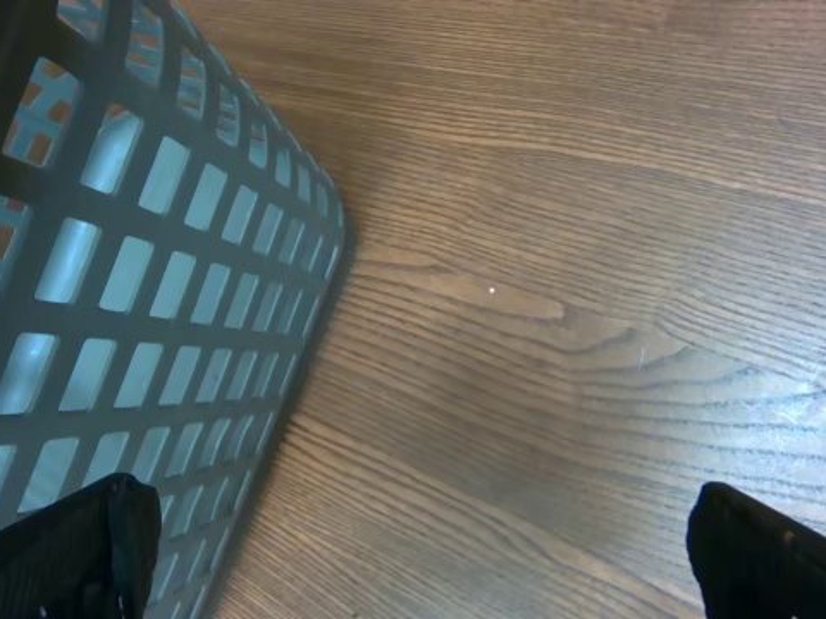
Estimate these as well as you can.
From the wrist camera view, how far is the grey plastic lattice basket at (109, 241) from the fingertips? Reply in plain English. From the fingertips, the distance to the grey plastic lattice basket at (109, 241) comes to 0.139 m.
